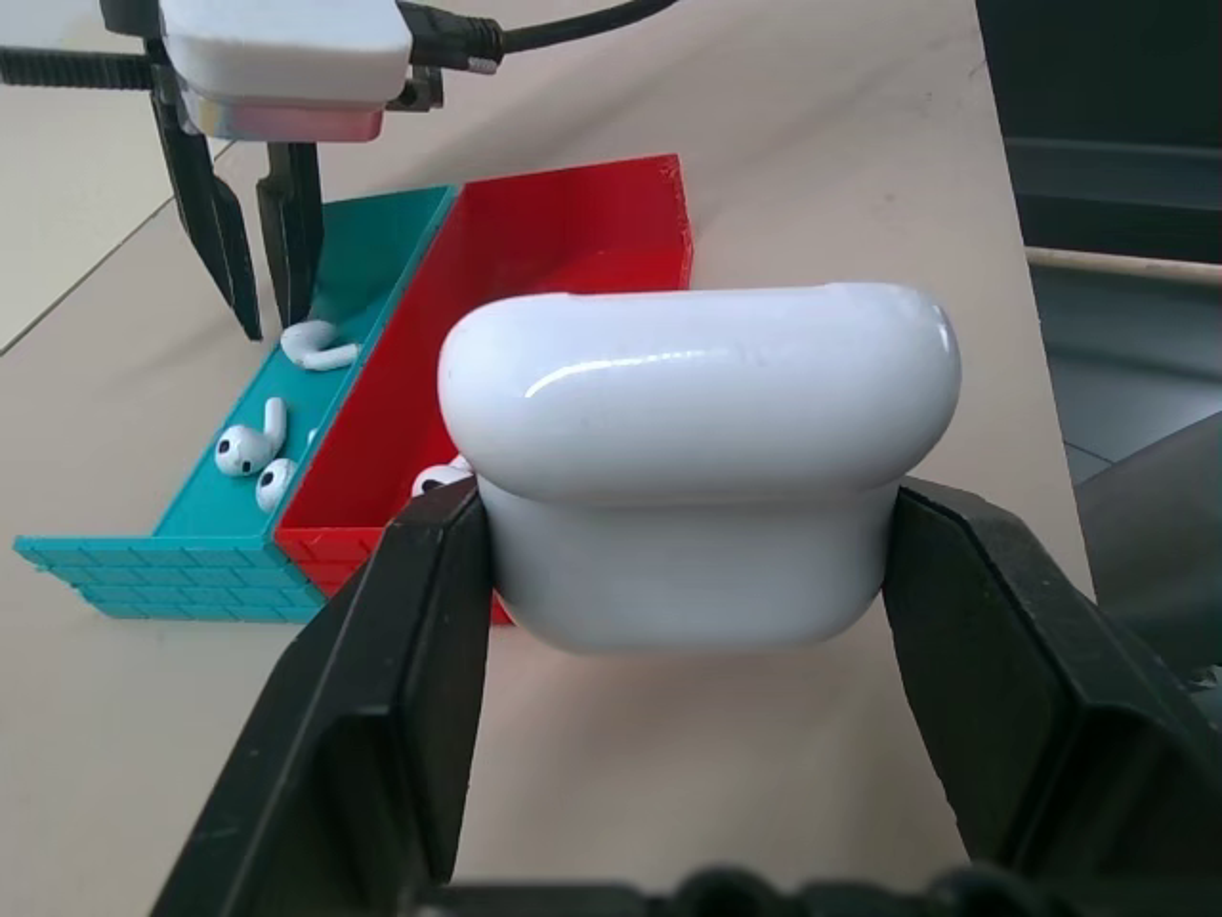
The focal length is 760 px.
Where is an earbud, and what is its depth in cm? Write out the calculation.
Pixel: (243, 449)
Opposite edges: (218, 468), (286, 419)
Size in pixels = sqrt((286 - 218)**2 + (468 - 419)**2) = 84 px
Actual size ~ 2.3 cm
Distance from the camera = focal length * actual size / size in pixels = 760 * 2.3 / 84 = 20.8 cm
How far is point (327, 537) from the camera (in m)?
0.15
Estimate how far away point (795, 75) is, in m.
0.31
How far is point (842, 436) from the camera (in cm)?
7.3
